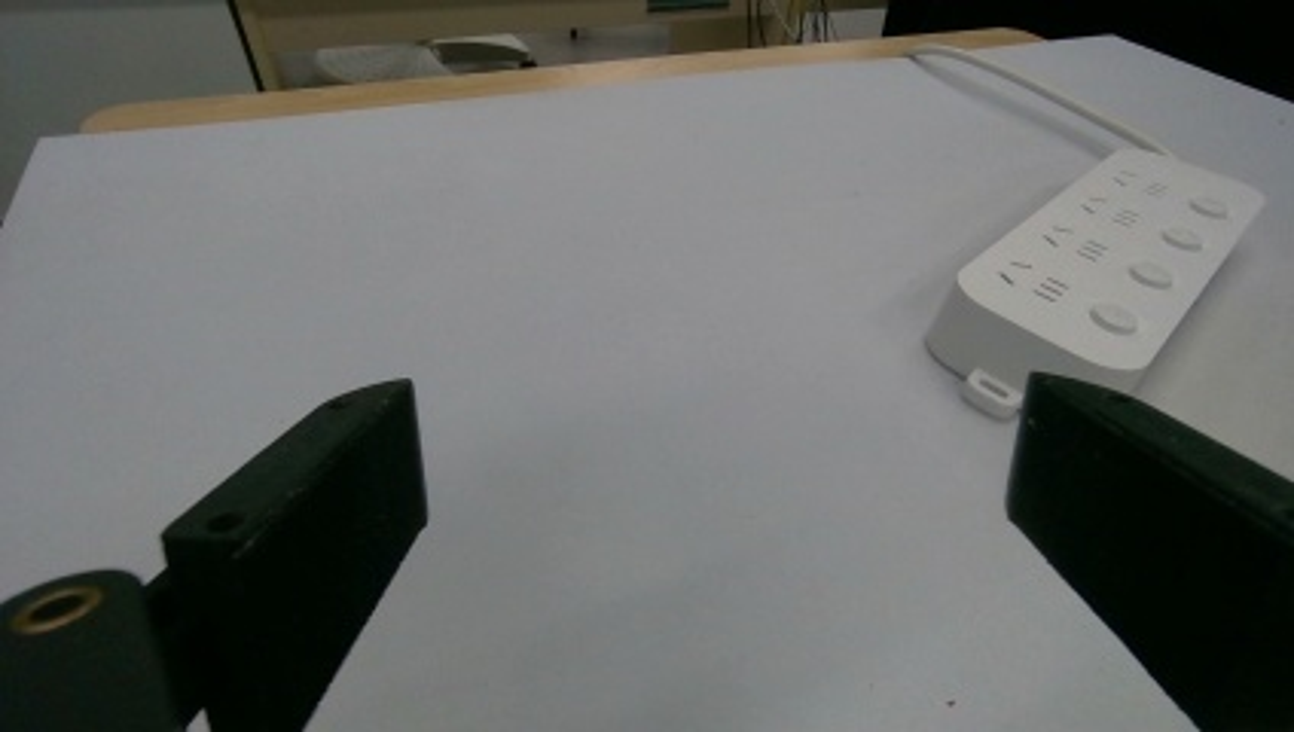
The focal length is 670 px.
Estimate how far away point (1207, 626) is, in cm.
6.6
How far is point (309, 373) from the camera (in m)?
0.228
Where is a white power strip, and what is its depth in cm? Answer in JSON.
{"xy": [1103, 260], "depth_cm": 25.6}
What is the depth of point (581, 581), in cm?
17.9
